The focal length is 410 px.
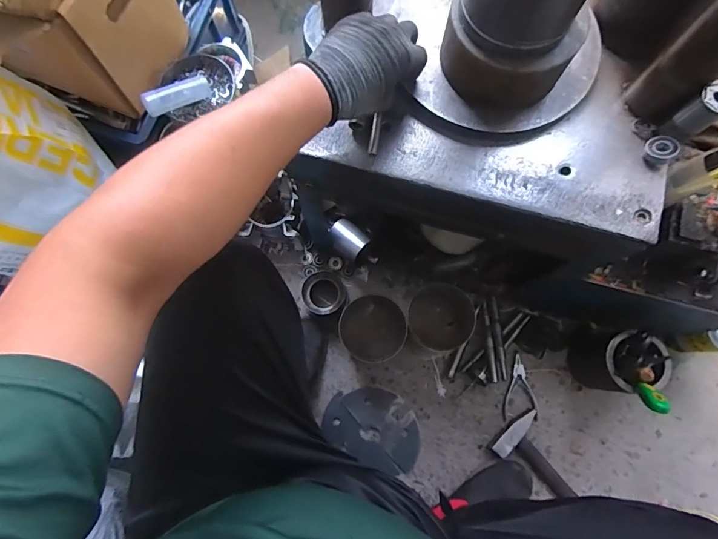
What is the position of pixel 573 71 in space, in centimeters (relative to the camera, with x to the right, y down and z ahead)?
(26.1, -24.2, 50.3)

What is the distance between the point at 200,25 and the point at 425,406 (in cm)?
84.2

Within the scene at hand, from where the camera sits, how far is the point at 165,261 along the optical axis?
1.024ft

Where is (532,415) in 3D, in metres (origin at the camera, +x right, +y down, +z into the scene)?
(0.347, 0.293, 0.823)

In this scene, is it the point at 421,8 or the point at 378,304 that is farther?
the point at 378,304

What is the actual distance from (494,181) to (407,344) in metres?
0.469

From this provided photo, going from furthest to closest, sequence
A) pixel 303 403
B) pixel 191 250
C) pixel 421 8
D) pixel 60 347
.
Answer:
pixel 421 8
pixel 303 403
pixel 191 250
pixel 60 347

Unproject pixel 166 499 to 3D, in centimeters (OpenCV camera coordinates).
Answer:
(-19.8, 23.6, 42.2)

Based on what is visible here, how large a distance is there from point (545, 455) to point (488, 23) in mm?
784

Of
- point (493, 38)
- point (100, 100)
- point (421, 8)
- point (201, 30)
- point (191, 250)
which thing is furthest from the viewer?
point (201, 30)

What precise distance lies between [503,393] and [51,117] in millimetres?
922

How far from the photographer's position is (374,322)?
89.1 cm

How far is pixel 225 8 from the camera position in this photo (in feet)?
2.647

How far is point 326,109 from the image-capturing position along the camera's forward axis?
15.59 inches

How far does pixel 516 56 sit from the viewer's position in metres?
0.429

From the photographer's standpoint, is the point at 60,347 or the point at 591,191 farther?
the point at 591,191

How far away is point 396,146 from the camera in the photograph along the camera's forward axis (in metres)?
0.508

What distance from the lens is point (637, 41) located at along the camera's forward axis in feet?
1.675

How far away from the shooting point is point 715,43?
0.409 metres

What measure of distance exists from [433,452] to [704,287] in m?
0.548

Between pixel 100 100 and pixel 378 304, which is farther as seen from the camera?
pixel 378 304

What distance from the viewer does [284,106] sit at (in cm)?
35.5

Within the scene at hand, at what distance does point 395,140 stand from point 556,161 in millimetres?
197
